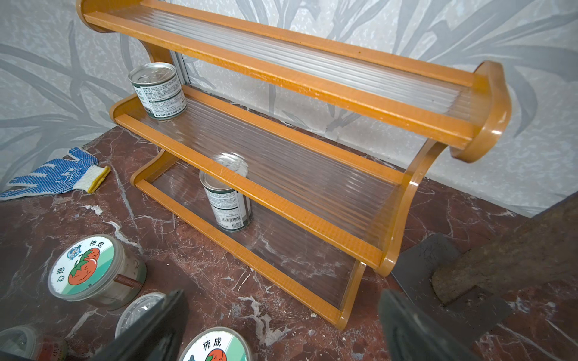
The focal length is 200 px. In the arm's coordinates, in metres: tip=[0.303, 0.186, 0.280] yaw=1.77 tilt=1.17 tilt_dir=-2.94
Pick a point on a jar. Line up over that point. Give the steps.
Jar: pixel (97, 273)
Spot straight below the gripper: (282, 346)
Gap right in the image ≈ -0.255 m
Gap up in the image ≈ 0.067 m
Image right, in the arm's axes = (cos(yaw), sin(yaw)) = (cos(1.77), sin(1.77)) = (-0.198, 0.980)
Image up, in the arm's axes = (-sin(yaw), cos(yaw)) = (-0.980, -0.198)
Move = gap right · image right + gap up · image up = -0.255 · (-0.198, 0.980) + 0.067 · (-0.980, -0.198) = (-0.015, -0.263) m
Goal = tip + move = (0.303, 0.186) + (-0.015, -0.263) = (0.288, -0.077) m
Length of the move = √((-0.015)² + (-0.263)²) = 0.263 m
Lined up already (within 0.02 m)? 0.263 ≥ 0.02, so no
